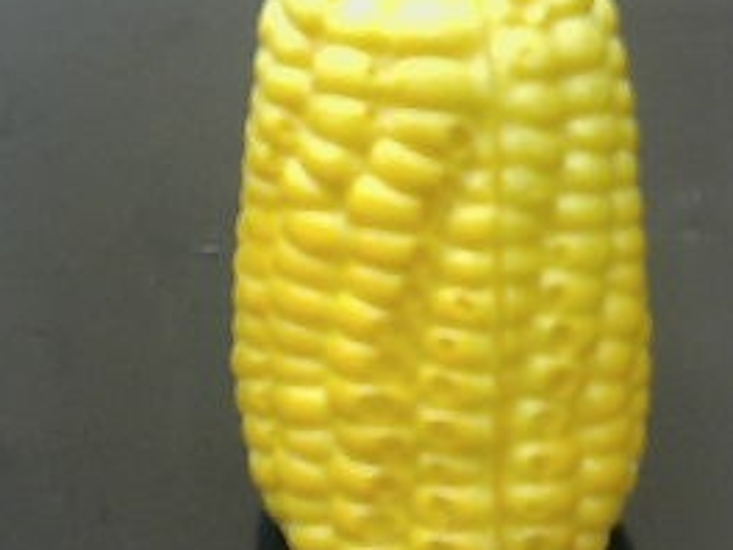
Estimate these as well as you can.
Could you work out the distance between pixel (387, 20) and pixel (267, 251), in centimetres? approx 2.7 centimetres
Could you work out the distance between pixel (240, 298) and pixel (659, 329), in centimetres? approx 7.2 centimetres
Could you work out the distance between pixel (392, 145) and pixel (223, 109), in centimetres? approx 6.1 centimetres
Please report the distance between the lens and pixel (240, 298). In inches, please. That's 5.3 inches.
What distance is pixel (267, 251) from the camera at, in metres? Close to 0.129 metres.
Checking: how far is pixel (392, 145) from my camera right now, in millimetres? Pixel (392, 145) sits about 120 millimetres away.
